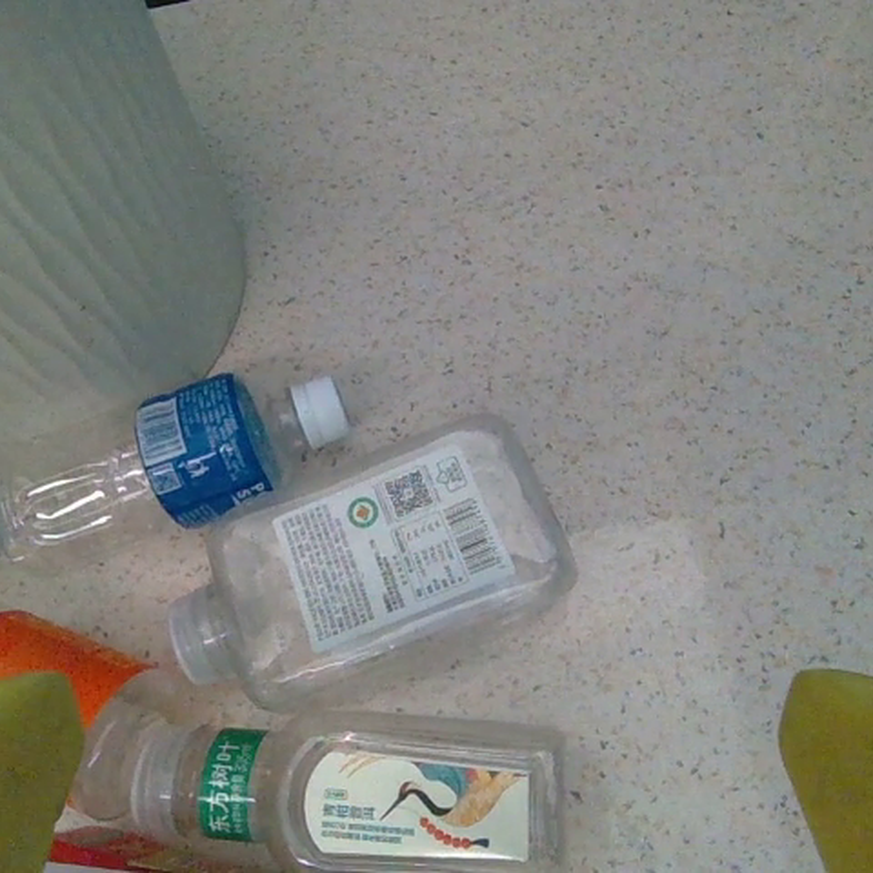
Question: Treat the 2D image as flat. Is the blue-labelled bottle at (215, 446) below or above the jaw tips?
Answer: above

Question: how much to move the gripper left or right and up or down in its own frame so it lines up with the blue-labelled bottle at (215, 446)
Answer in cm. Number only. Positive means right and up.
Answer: -8.8, -6.3

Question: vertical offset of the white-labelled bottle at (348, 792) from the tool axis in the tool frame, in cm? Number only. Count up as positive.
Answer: -14.3

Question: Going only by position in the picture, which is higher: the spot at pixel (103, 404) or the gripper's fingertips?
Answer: the spot at pixel (103, 404)

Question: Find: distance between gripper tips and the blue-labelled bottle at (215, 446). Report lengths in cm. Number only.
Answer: 22.9

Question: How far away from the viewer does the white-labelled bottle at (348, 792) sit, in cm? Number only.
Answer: 24.4

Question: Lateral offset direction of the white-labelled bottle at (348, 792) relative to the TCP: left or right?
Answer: left

